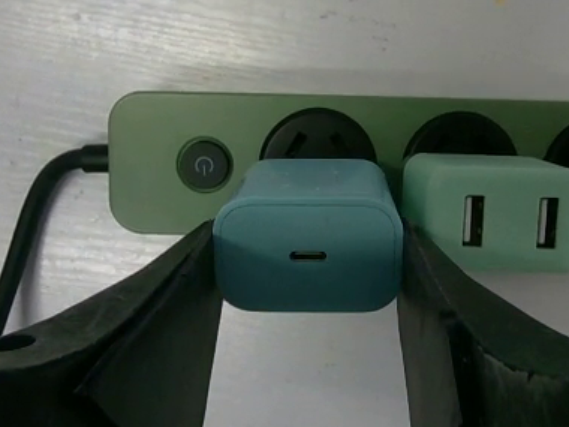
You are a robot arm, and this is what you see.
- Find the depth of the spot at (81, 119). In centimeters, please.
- ~21.3 centimeters
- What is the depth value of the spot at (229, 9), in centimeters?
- ~20.2 centimeters
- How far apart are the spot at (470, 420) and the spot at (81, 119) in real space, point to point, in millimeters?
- ~182 millimeters
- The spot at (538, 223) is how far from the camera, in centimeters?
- ~14.0 centimeters
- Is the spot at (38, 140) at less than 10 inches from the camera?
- Yes
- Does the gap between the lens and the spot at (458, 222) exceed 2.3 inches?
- Yes
